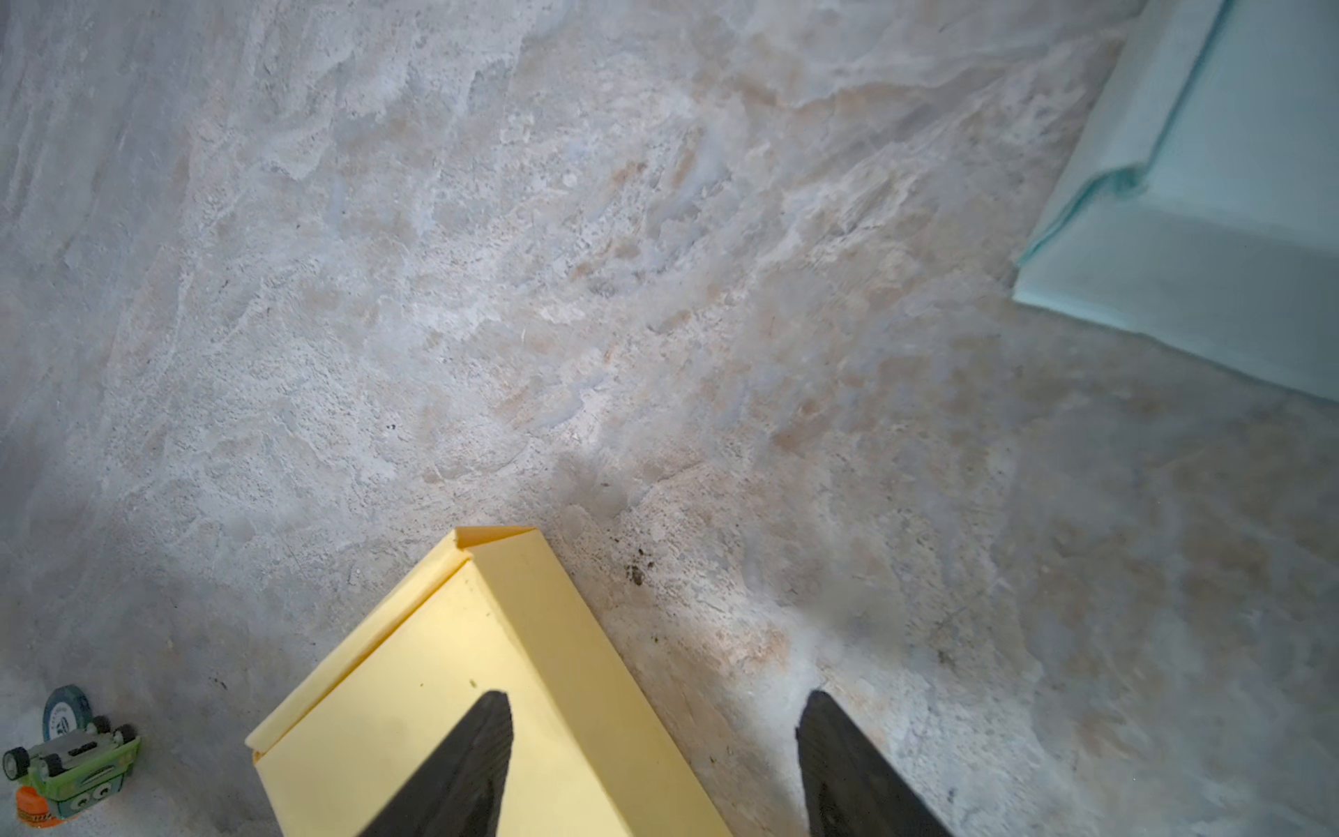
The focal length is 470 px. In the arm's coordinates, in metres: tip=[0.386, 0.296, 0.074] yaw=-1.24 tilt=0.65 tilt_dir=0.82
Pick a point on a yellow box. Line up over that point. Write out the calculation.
Yellow box: at (485, 620)
Where the gripper would land: (700, 638)
Error right in the image: about -0.045 m
Error up in the image: about 0.012 m
Image right, in the arm's axes = (cos(yaw), sin(yaw)) = (cos(-1.24), sin(-1.24)) = (0.325, -0.946)
Image up, in the arm's axes = (-sin(yaw), cos(yaw)) = (0.946, 0.325)
Move = error right * image right + error up * image up = -0.045 * (0.325, -0.946) + 0.012 * (0.946, 0.325) = (-0.003, 0.046) m
New position = tip + move = (0.386, 0.296) + (-0.003, 0.046) = (0.383, 0.342) m
Length of the move = sqrt((-0.003)^2 + 0.046^2) = 0.046 m
Already lined up (within 0.02 m)? 0.046 >= 0.02, so no
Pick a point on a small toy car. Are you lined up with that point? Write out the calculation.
Small toy car: at (95, 759)
Where the gripper would land: (700, 638)
Error right in the image: about -0.286 m
Error up in the image: about -0.073 m
Image right, in the arm's axes = (cos(yaw), sin(yaw)) = (cos(-1.24), sin(-1.24)) = (0.325, -0.946)
Image up, in the arm's axes = (-sin(yaw), cos(yaw)) = (0.946, 0.325)
Move = error right * image right + error up * image up = -0.286 * (0.325, -0.946) + (-0.073) * (0.946, 0.325) = (-0.162, 0.247) m
New position = tip + move = (0.386, 0.296) + (-0.162, 0.247) = (0.224, 0.543) m
Length of the move = sqrt((-0.162)^2 + 0.247^2) = 0.295 m
Lined up (within 0.02 m)? 0.295 >= 0.02, so no
